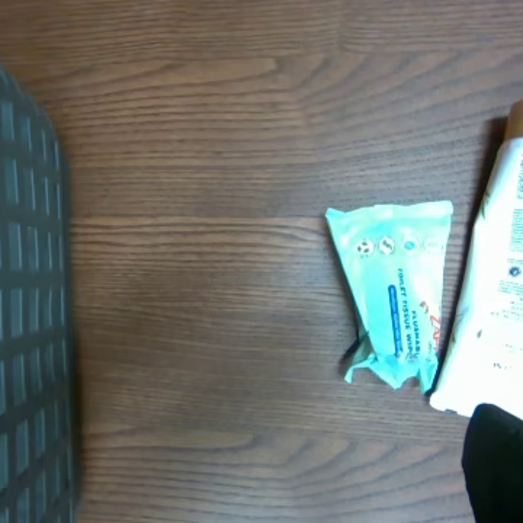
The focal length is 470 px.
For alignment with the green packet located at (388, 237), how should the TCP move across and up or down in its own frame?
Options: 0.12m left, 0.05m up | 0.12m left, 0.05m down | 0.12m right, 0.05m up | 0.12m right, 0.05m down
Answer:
0.12m right, 0.05m down
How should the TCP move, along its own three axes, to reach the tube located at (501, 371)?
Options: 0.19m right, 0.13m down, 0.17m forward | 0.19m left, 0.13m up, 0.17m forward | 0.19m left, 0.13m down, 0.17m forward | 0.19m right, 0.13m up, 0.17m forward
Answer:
0.19m right, 0.13m down, 0.17m forward
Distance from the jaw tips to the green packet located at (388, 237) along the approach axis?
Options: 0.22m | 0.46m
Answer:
0.22m
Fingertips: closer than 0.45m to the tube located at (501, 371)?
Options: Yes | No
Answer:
Yes
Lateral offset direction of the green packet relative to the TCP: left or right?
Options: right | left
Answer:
right
